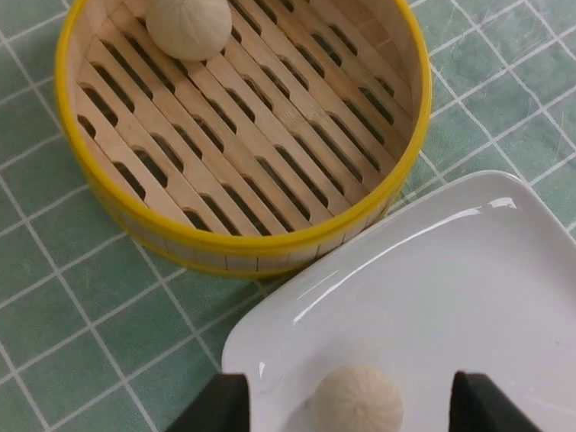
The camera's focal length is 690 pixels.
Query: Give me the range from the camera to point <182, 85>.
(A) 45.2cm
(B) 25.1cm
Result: A
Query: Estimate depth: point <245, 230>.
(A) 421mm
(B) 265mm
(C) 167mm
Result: A
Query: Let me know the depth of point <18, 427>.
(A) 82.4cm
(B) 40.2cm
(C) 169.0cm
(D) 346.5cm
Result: B
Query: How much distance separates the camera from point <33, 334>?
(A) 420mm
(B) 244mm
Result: A
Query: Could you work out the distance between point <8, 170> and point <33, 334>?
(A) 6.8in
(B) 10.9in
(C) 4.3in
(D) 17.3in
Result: C
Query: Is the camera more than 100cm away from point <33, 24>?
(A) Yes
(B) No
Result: B
